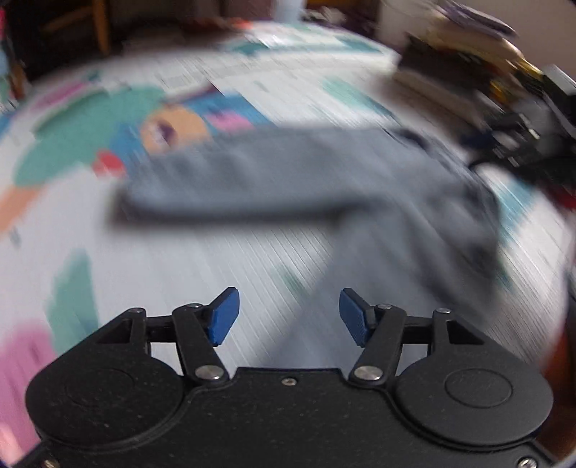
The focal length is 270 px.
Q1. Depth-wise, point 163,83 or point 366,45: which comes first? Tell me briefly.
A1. point 163,83

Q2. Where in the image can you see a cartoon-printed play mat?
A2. 179,259

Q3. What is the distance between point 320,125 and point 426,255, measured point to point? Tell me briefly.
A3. Around 23.4 cm, point to point.

